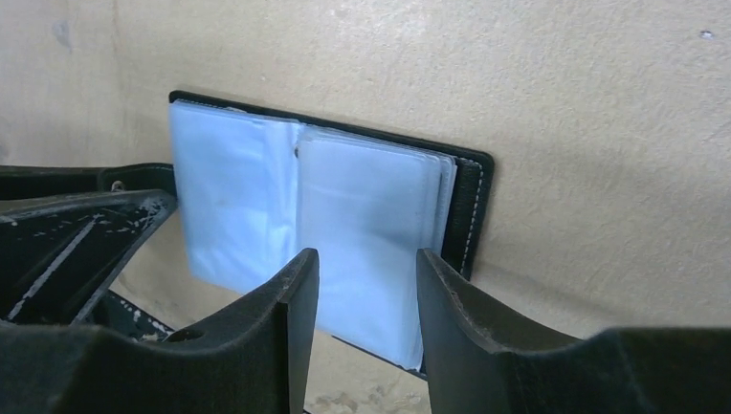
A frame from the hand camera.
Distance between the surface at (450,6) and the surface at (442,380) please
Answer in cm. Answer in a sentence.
It comes to 11.2 cm.
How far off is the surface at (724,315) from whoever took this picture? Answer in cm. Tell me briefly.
Roughly 12.2 cm.
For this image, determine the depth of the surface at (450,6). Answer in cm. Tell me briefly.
13.3 cm or so.
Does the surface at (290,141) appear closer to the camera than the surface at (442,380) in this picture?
no
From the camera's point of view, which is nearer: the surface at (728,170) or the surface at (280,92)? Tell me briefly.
The surface at (728,170), by the look of it.
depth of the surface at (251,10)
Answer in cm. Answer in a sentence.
The surface at (251,10) sits about 17.1 cm away.
